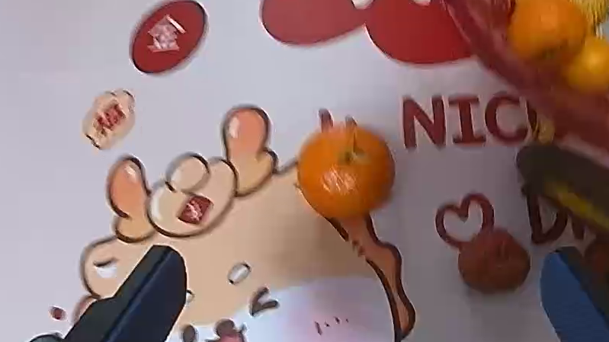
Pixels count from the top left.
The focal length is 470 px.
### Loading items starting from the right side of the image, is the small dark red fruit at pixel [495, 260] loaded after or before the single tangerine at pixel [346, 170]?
before

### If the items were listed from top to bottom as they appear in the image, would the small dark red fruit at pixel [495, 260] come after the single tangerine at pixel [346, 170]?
yes

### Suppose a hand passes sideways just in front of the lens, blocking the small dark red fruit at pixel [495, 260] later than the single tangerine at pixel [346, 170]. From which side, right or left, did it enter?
left

